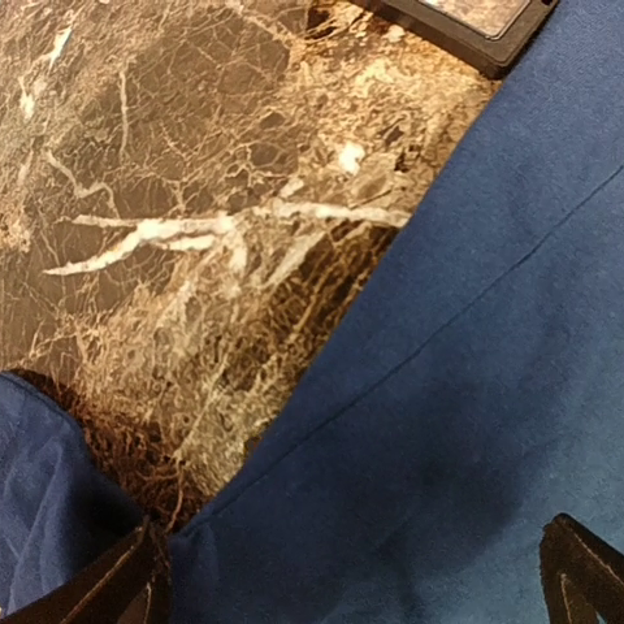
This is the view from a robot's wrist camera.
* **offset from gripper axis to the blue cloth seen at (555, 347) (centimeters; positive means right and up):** [+5.0, +3.7]
